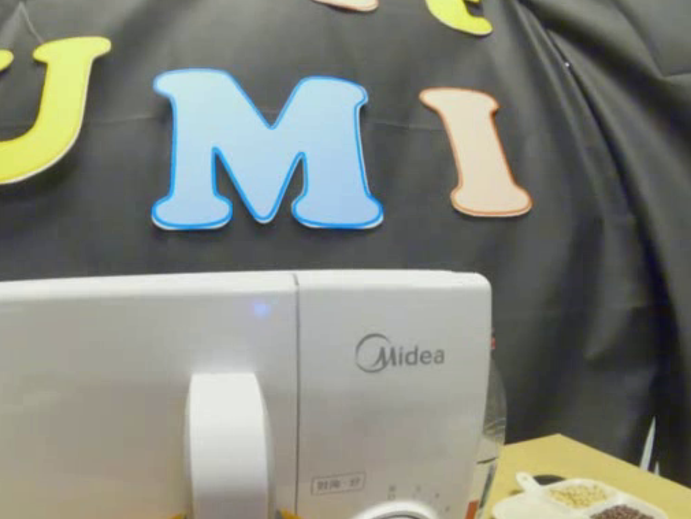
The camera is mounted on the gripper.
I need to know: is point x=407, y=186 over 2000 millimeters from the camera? nope
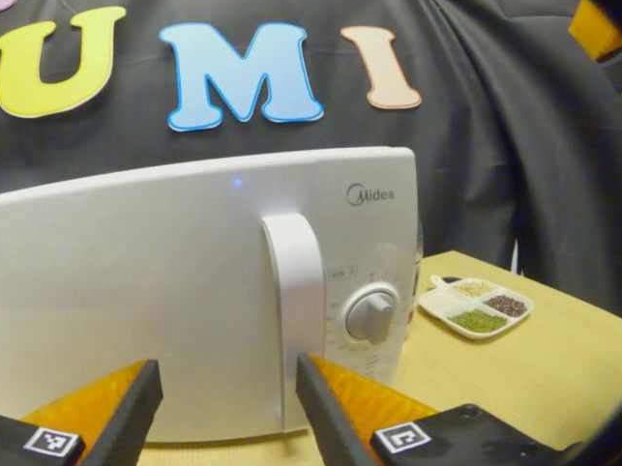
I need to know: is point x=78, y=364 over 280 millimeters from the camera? nope
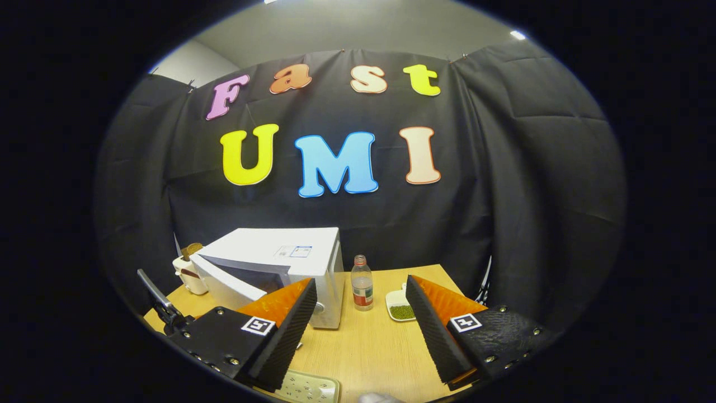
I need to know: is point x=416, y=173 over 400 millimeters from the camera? yep
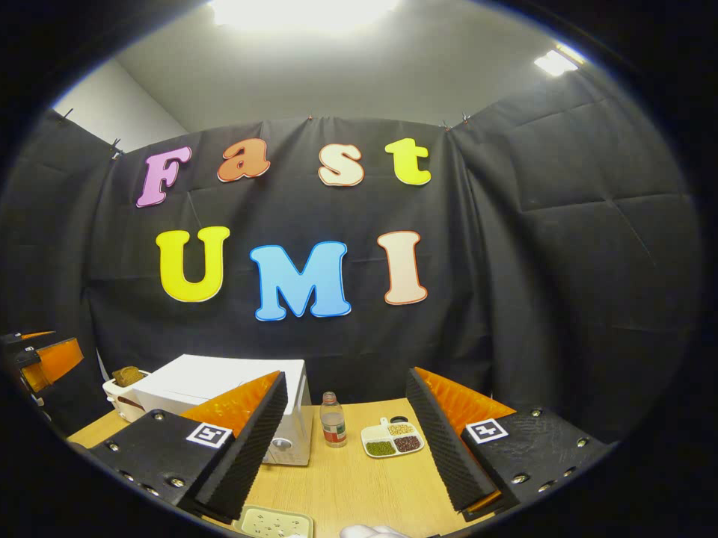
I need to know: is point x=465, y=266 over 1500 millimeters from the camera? nope
